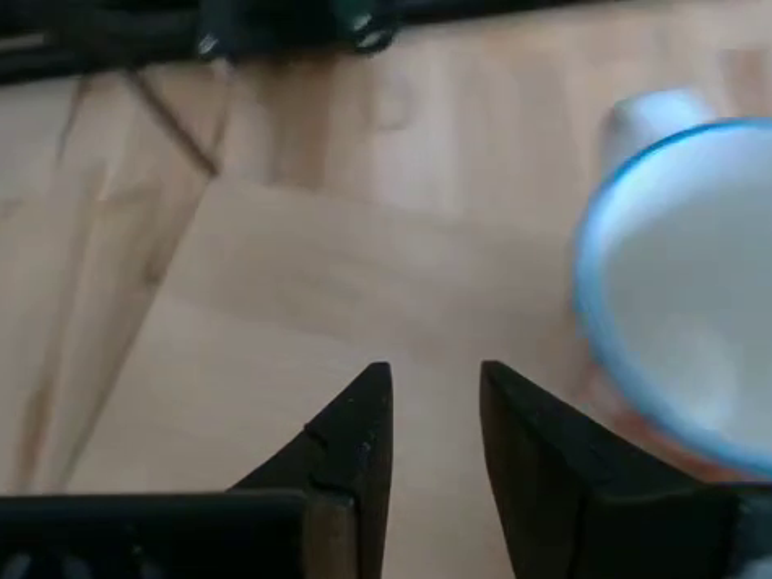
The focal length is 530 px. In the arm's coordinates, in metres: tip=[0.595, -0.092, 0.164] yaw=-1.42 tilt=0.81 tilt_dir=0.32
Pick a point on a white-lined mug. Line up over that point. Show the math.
White-lined mug: at (748, 293)
Going straight down, the gripper lands at: (465, 459)
Gap right in the image: about 0.068 m
Gap up in the image: about 0.020 m
Image right, in the arm's axes = (cos(yaw), sin(yaw)) = (cos(-1.42), sin(-1.42)) = (0.150, -0.989)
Image up, in the arm's axes = (-sin(yaw), cos(yaw)) = (0.989, 0.150)
Move = gap right * image right + gap up * image up = 0.068 * (0.150, -0.989) + 0.020 * (0.989, 0.150) = (0.030, -0.064) m
Goal = tip + move = (0.595, -0.092) + (0.030, -0.064) = (0.625, -0.156) m
Length of the move = sqrt(0.030^2 + (-0.064)^2) = 0.071 m
Already lined up (within 0.02 m)? 0.071 >= 0.02, so no
